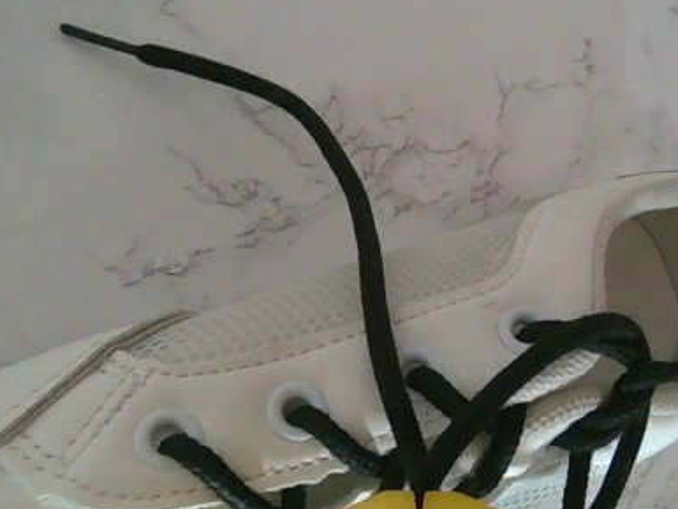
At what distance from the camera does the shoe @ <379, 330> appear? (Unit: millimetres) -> 106mm.
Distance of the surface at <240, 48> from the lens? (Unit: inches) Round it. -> 7in.
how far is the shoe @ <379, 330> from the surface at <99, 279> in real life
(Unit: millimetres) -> 78mm.
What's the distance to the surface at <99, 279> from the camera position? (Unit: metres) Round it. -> 0.16m.
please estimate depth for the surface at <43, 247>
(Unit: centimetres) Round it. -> 15cm.
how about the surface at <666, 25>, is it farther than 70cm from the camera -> No.
